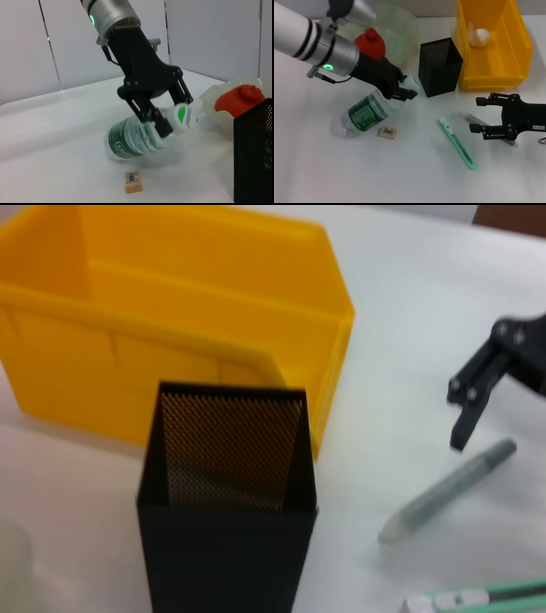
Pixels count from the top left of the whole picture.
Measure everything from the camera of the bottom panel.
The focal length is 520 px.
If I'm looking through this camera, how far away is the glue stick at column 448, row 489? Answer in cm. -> 34cm
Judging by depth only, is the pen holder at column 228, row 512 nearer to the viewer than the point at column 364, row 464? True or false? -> True
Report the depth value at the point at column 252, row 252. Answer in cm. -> 36cm
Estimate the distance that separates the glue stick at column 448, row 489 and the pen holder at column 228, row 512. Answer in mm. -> 195mm
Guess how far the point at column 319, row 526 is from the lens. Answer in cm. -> 33cm
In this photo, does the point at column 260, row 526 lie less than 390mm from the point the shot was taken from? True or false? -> True
